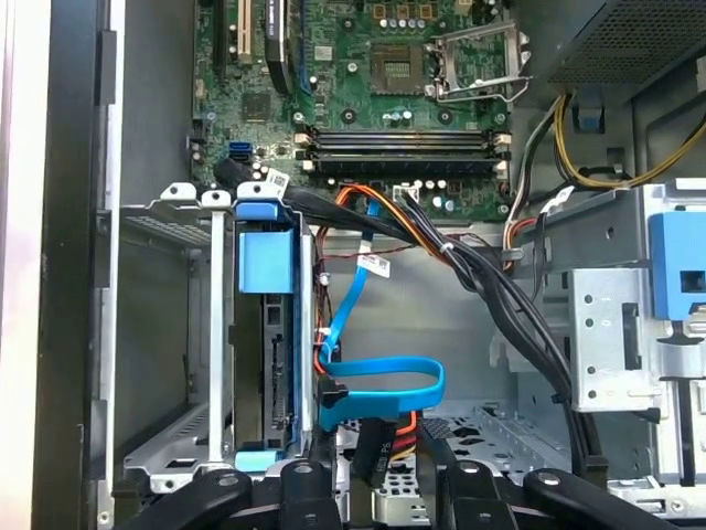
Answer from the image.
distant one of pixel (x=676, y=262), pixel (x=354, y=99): Pixel (x=354, y=99).
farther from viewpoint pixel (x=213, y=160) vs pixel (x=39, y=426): Pixel (x=213, y=160).
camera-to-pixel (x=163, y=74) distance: 27.3 centimetres.
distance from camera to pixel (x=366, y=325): 34.7 centimetres.
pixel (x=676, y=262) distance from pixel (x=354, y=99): 24.4 centimetres.
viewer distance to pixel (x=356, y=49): 34.2 centimetres.
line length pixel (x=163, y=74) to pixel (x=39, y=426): 21.3 centimetres.
